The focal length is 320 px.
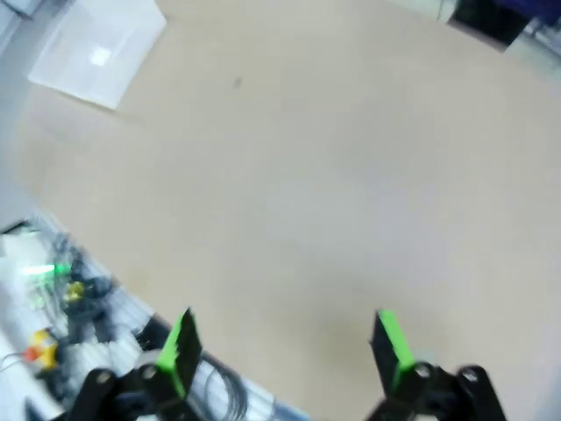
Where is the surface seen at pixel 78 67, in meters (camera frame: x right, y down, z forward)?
(-0.439, -0.335, 0.532)

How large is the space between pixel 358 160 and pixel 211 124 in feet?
0.693

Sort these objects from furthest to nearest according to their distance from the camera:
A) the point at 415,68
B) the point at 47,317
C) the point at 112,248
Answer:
1. the point at 47,317
2. the point at 112,248
3. the point at 415,68

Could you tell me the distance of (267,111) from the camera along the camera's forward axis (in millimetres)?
416

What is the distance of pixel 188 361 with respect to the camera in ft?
0.400

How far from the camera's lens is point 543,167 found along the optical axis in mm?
319

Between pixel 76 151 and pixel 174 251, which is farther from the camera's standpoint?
pixel 76 151

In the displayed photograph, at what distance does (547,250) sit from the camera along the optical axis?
30.7 centimetres

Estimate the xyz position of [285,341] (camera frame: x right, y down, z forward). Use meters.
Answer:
(0.005, 0.150, 0.380)

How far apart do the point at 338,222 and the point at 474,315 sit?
0.680 feet

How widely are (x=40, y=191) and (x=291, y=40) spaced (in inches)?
22.16

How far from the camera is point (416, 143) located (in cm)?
36.6

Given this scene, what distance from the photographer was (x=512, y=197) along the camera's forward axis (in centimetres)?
32.8

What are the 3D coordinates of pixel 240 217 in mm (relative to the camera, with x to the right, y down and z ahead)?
(-53, -5, 410)

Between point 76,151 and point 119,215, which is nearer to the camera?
point 119,215

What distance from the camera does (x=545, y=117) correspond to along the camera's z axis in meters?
0.322

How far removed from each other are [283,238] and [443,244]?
0.196m

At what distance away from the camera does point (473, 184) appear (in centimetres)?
34.3

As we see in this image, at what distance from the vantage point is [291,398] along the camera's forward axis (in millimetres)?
370

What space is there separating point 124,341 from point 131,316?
6.6 cm

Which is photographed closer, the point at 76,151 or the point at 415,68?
the point at 415,68

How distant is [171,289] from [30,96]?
0.652m

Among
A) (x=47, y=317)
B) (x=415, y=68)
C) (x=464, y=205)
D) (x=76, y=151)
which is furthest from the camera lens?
(x=47, y=317)
